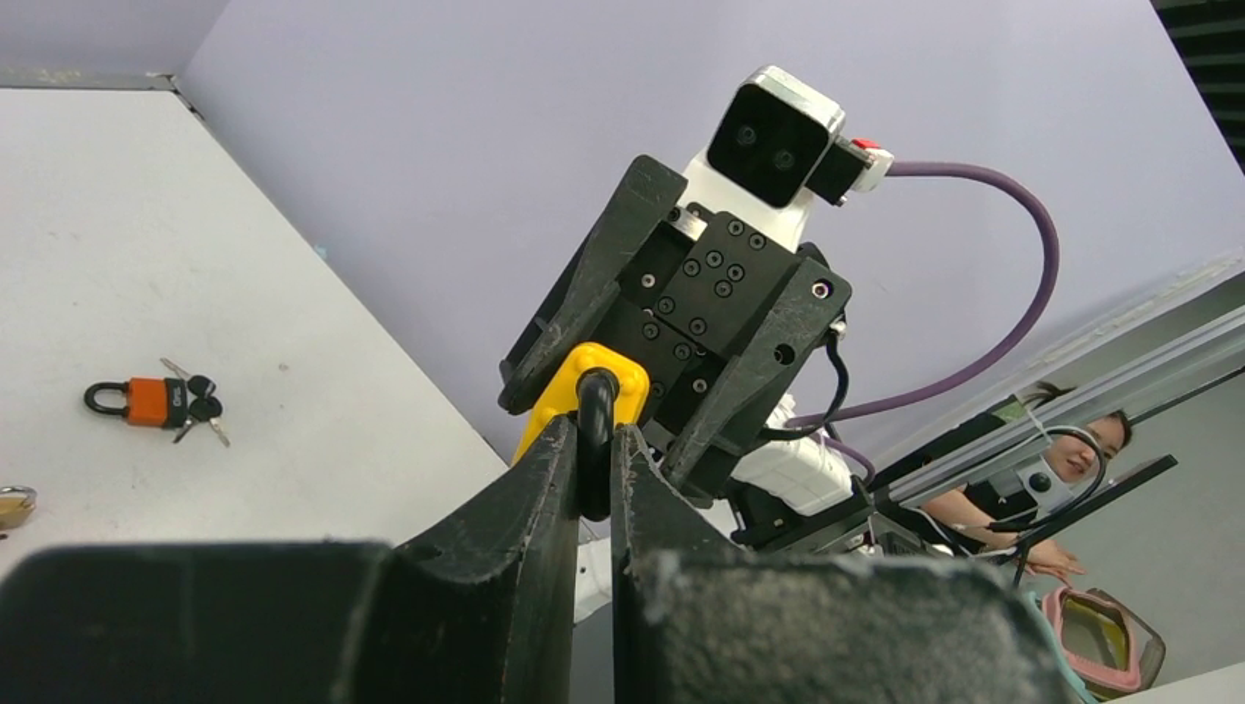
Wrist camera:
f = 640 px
Question: Could a parallel gripper set to 19 mm close around the padlock at column 157, row 399?
Answer: No.

